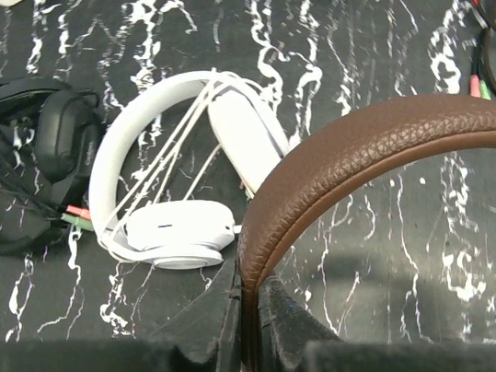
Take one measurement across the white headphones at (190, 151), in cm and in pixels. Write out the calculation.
Real size ~ 18.4 cm
Endpoints: (125, 261), (237, 75)
Size in pixels = sqrt((237 - 125)**2 + (261 - 75)**2) = 217 px
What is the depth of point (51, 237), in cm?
38.2
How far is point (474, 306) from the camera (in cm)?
33.2
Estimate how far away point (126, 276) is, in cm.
38.2
